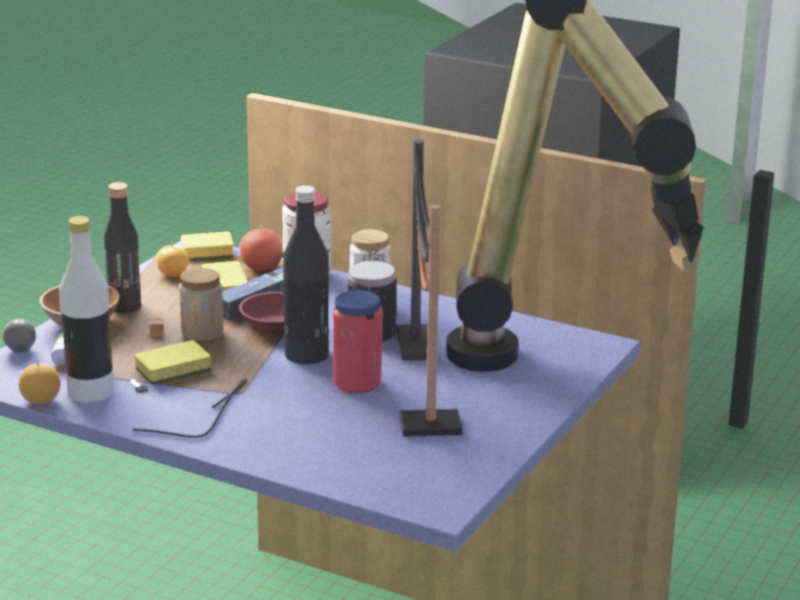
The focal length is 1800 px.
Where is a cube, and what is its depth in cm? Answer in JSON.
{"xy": [156, 327], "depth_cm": 310.1}
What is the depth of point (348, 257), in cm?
364.8
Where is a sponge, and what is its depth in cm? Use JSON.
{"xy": [208, 246], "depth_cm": 339.6}
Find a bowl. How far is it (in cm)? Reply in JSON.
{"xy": [264, 311], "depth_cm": 318.2}
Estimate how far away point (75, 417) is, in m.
2.845
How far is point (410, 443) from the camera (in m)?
2.783
